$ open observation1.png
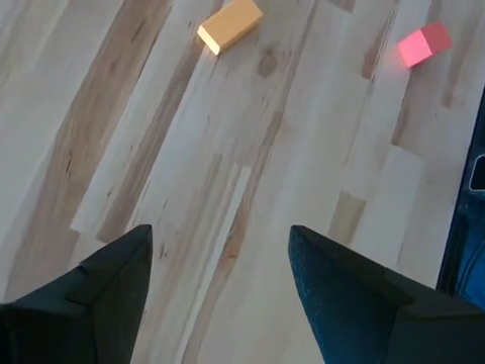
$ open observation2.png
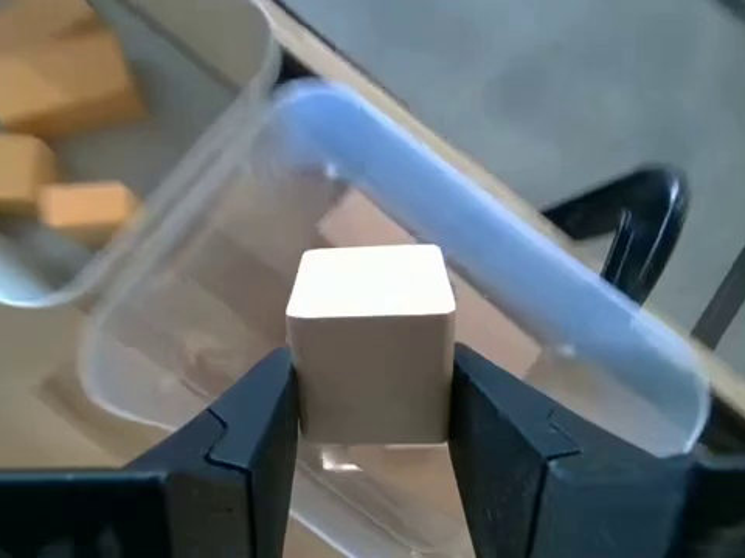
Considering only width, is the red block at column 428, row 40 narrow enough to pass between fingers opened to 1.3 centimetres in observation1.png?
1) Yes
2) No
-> 2) No
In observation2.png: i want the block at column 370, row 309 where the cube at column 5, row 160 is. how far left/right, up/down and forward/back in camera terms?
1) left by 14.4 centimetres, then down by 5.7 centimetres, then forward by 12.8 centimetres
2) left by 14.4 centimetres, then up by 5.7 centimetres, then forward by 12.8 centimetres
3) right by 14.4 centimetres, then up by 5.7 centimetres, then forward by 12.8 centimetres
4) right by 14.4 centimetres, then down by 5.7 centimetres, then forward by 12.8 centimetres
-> 2) left by 14.4 centimetres, then up by 5.7 centimetres, then forward by 12.8 centimetres
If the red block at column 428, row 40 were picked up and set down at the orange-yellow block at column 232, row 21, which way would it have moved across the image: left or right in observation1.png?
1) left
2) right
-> 1) left
